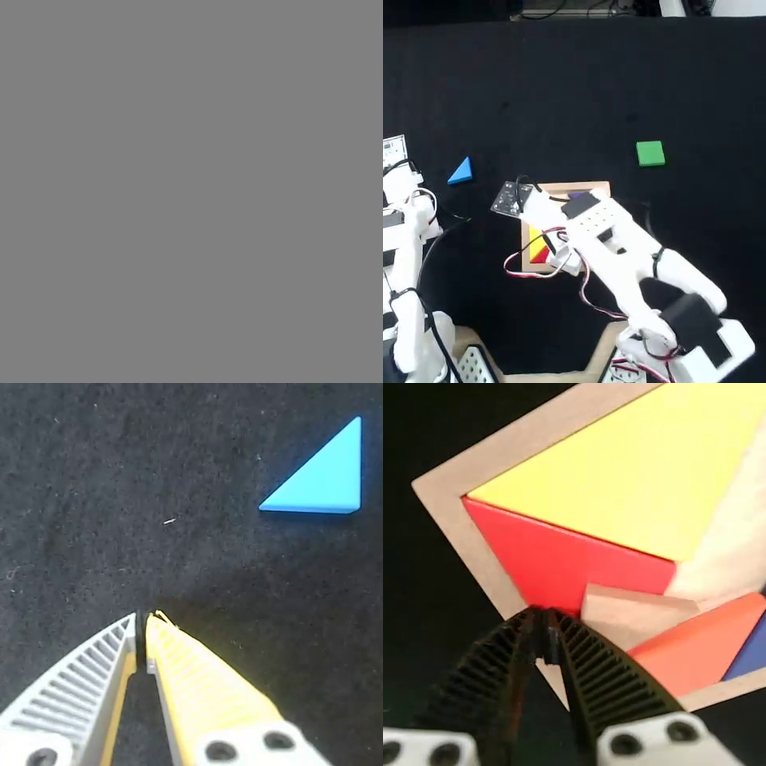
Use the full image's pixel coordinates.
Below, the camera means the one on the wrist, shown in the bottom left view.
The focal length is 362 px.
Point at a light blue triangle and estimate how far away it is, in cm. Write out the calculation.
Position in the image: (321, 475)
Edge pixels: (307, 460), (353, 512)
Size in pixels = √((353 − 307)² + (512 − 460)²) = 69 px
Real size ≈ 2.4 cm
Distance = focal length × real size ÷ size in pixels = 362 × 2.4 ÷ 69 = 12.6 cm
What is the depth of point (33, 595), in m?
0.135
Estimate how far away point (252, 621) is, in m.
0.135
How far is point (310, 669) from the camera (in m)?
0.136
